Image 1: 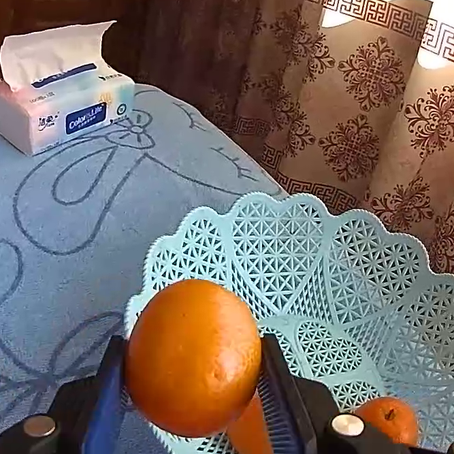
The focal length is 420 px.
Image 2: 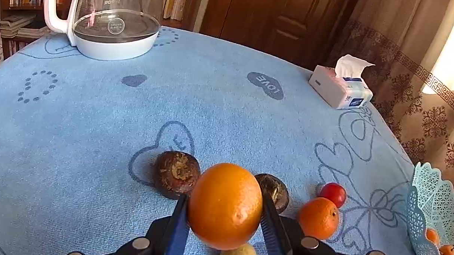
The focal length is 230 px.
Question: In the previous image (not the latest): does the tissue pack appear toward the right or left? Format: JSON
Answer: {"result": "left"}

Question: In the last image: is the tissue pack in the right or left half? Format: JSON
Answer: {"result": "right"}

